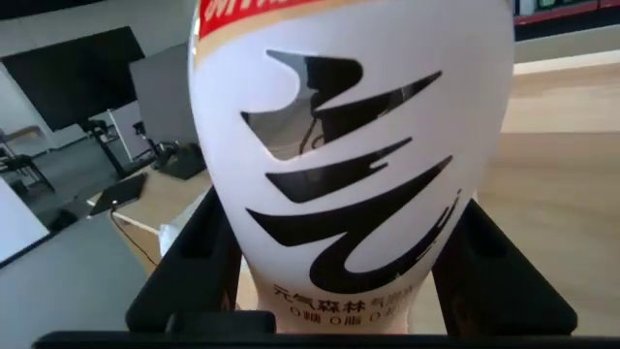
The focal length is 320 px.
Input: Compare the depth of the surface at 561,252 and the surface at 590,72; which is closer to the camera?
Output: the surface at 561,252
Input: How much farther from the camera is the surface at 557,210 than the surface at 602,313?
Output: about 11.2 cm
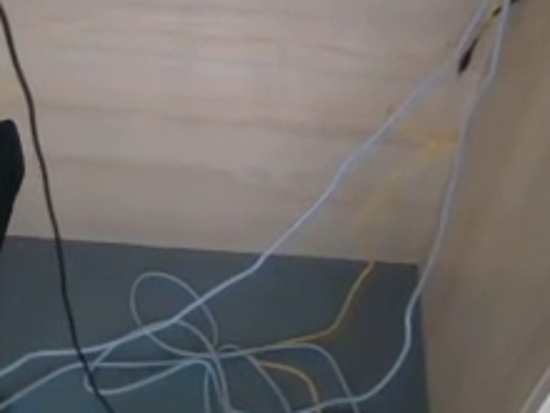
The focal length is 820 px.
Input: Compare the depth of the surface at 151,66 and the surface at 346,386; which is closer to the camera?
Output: the surface at 151,66
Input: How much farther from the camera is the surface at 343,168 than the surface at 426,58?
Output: about 17.4 cm
